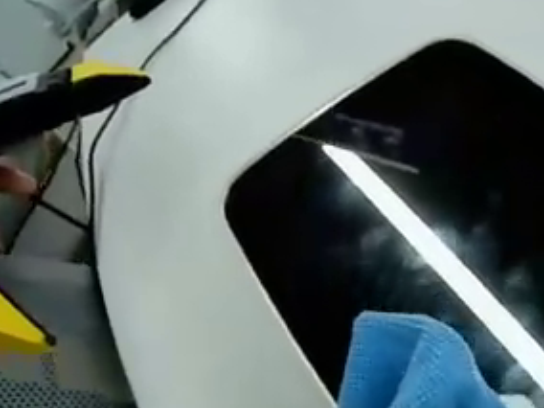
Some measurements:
[INFO] pixel 384,401 z-depth (m): 0.106
[INFO] pixel 205,8 depth (m): 0.395
[INFO] pixel 437,8 z distance from camera (m): 0.229
[INFO] depth diff pixel 223,215 - pixel 466,324 (m): 0.084
[INFO] spatial distance pixel 167,223 to pixel 437,8 (m): 0.212
